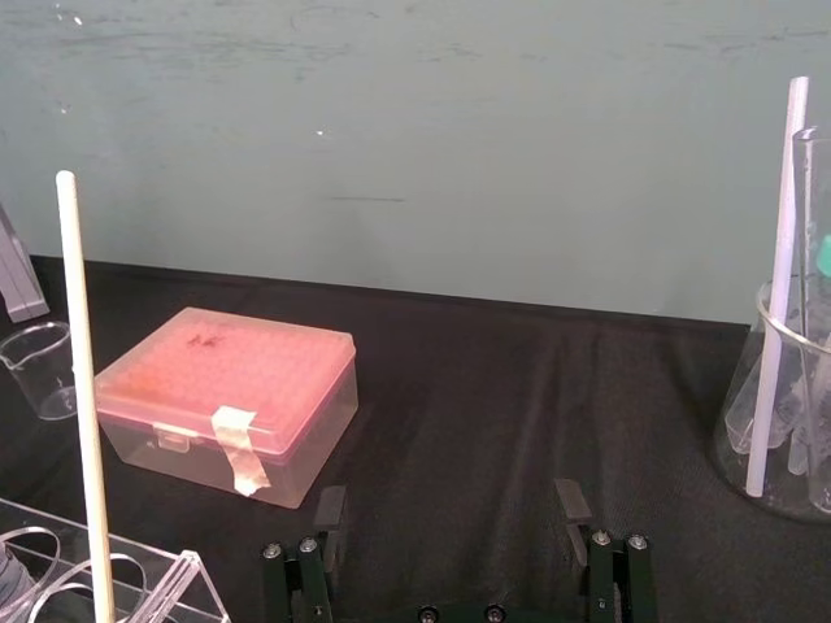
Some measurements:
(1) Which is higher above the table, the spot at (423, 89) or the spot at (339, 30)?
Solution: spot at (339, 30)
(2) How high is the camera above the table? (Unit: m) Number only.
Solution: 0.220
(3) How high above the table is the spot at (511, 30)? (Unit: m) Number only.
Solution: 0.171
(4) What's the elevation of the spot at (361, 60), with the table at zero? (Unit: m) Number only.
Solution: 0.144
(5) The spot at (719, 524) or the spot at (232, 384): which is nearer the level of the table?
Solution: spot at (719, 524)
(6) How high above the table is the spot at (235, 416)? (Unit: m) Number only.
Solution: 0.058
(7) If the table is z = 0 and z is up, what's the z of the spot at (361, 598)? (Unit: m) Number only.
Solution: 0.000
